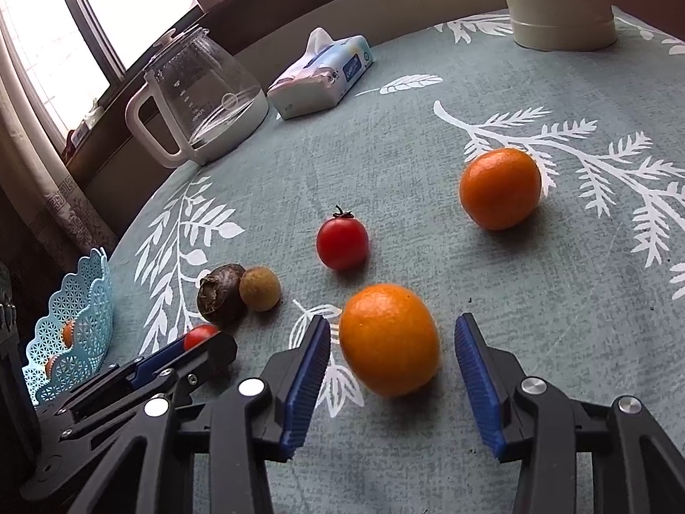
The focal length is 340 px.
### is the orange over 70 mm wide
no

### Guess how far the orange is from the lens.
That's 108 mm.

